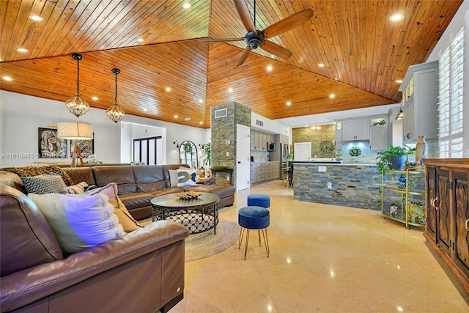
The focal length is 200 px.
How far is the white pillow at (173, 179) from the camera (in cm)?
444.5
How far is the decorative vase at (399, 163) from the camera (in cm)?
327.0
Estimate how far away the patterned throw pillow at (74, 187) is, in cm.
219.3
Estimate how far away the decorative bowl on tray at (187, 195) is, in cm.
289.6
